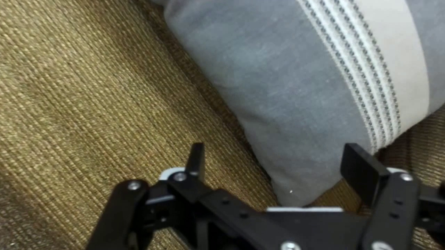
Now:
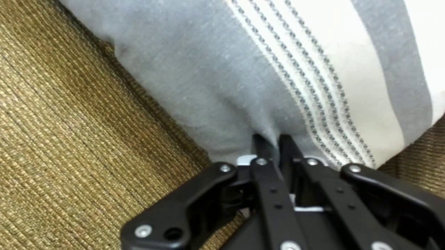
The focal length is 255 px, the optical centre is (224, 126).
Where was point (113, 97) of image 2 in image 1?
[155, 58]
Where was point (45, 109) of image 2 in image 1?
[98, 64]
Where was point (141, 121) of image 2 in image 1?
[179, 82]
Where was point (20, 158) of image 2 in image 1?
[79, 104]
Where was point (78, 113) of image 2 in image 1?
[125, 70]
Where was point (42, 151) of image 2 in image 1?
[97, 99]
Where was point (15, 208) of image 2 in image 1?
[73, 147]
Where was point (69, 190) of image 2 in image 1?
[119, 136]
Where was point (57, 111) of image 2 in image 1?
[108, 66]
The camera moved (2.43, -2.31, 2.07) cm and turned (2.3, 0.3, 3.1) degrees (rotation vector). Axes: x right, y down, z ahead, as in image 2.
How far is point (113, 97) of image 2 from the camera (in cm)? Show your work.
Match in image 1: (155, 58)
Lens distortion: small
Without the rotation = (155, 58) rotated by (-2.3, -0.3, -3.1) degrees = (151, 73)
Disparity in x = 151 - 113 = 38 px
Pixels from centre = 151 - 224 = -73 px
Depth = (focal length * move right - pixels from centre * move ahead) / disparity = (255 * 2.43 - (-73) * 2.07) / 38 = (619.65 - (-151.11)) / 38 = 770.76 / 38 = 20.3 cm
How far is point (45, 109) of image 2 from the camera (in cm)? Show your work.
Match in image 1: (98, 64)
Lens distortion: small
Without the rotation = (98, 64) rotated by (-2.3, -0.3, -3.1) degrees = (95, 81)
Disparity in x = 95 - 45 = 50 px
Pixels from centre = 95 - 224 = -129 px
Depth = (focal length * move right - pixels from centre * move ahead) / disparity = (255 * 2.43 - (-129) * 2.07) / 50 = (619.65 - (-267.03)) / 50 = 886.68 / 50 = 17.7 cm
